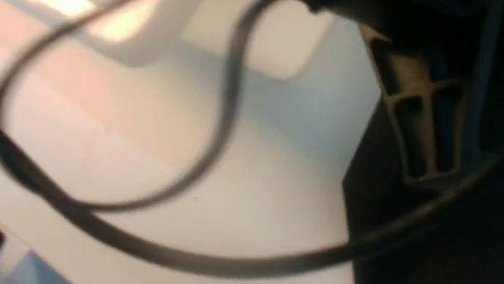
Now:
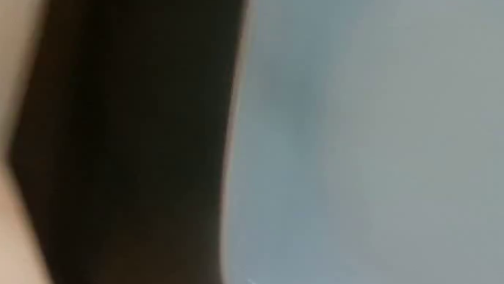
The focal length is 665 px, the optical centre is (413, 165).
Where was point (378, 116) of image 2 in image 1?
out of view
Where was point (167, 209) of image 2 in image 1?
[485, 258]
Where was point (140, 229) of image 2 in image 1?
[456, 273]
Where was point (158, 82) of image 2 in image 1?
[497, 130]
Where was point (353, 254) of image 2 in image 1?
out of view
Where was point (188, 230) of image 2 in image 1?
out of view
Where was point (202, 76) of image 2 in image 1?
out of view
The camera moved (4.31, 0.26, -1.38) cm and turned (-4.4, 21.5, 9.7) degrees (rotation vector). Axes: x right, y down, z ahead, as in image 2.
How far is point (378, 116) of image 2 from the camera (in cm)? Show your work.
In image 1: out of view, so can't triangulate
Depth by eye ≈ 35.4 cm
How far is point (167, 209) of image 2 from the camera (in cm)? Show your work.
In image 1: (485, 258)
Lens distortion: small
Corrected for the turn = (485, 258) rotated by (4.4, -21.5, -9.7) degrees = (243, 216)
Disparity in x = 243 - 167 = 76 px
Pixels from centre = 243 - 413 = -170 px
Depth = (focal length · move right - pixels from centre · move ahead) / disparity = (665 · 4.31 - (-170) · (-1.38)) / 76 = (2866.15 - 234.6) / 76 = 2631.55 / 76 = 34.6 cm
